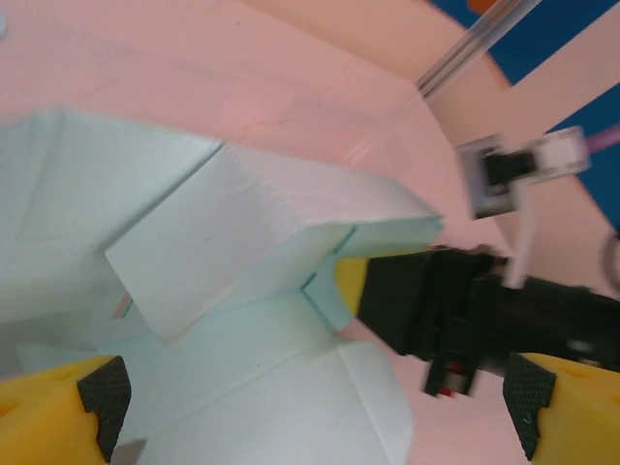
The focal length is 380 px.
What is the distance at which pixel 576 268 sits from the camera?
632 mm

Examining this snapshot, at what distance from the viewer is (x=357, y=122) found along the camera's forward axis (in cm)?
53.7

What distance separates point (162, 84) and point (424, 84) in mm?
638

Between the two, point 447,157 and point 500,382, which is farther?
point 447,157

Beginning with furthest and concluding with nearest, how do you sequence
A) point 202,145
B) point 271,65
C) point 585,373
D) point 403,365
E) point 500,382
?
point 271,65, point 500,382, point 403,365, point 202,145, point 585,373

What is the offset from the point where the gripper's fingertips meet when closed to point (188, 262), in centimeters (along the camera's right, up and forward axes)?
(-3.3, 2.7, 0.6)

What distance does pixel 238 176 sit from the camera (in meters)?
0.10

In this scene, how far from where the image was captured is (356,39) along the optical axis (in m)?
0.66

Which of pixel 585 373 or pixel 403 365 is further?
pixel 403 365

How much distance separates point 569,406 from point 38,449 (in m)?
0.10

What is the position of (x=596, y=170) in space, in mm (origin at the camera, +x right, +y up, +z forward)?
(465, 101, 614)

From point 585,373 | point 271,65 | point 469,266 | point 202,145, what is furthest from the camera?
point 271,65

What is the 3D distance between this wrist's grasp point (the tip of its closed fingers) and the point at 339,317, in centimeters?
15.8

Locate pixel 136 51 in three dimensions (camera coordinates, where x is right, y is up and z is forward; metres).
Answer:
(-0.158, 0.164, 0.343)

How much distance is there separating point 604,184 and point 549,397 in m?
0.69

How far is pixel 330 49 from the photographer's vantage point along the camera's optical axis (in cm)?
61.4

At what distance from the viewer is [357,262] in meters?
0.22

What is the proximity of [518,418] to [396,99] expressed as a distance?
25.97 inches

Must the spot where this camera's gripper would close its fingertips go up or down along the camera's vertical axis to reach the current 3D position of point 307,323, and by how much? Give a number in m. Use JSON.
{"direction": "down", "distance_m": 0.023}

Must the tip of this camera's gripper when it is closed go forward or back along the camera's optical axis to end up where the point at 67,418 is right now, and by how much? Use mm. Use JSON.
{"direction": "back", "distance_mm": 21}

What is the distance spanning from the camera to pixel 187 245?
0.10 metres

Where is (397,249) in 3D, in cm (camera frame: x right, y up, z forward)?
(5.4, -1.1, 23.7)

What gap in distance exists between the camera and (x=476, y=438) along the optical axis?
1.141 feet

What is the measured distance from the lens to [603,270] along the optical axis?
605mm

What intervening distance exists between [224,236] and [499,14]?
827 millimetres

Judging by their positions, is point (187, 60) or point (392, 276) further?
point (187, 60)

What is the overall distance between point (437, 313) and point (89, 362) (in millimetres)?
164
